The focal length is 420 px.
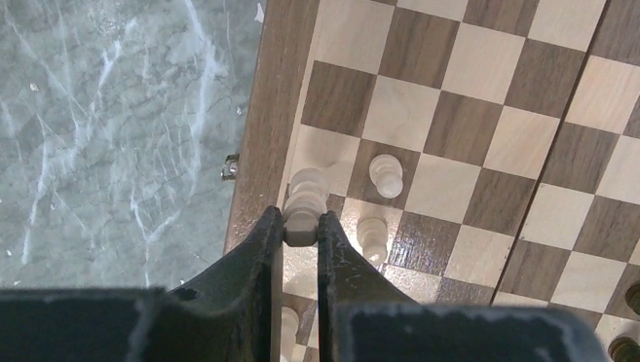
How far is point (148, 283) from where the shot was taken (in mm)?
263

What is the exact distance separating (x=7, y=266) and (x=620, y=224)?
1.155ft

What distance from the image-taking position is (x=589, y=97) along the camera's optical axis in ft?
0.618

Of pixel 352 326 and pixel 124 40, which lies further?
pixel 124 40

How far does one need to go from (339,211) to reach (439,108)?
7.0cm

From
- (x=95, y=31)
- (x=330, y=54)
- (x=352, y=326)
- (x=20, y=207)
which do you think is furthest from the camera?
(x=20, y=207)

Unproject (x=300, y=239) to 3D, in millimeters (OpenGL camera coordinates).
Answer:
(-6, -19, -139)

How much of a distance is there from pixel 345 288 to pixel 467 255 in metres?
0.154

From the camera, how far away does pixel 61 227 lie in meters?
0.255

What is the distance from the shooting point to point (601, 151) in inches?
7.70

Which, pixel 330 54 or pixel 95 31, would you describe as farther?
pixel 95 31

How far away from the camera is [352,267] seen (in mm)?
93

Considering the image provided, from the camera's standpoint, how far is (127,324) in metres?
0.034

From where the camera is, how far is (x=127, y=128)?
0.765ft

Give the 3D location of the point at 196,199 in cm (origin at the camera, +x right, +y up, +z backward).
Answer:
(-7.1, -1.0, -24.4)

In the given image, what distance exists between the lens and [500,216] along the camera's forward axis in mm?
209

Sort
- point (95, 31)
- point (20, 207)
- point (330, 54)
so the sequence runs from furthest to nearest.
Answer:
point (20, 207) > point (95, 31) > point (330, 54)

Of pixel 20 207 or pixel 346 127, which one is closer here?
pixel 346 127

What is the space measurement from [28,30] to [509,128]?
252 millimetres

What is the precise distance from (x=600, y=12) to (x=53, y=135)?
0.284m

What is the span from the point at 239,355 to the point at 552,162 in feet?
0.614

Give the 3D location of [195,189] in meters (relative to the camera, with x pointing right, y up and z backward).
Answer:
(-0.071, -0.005, -0.242)

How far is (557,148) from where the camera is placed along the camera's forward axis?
0.645 ft
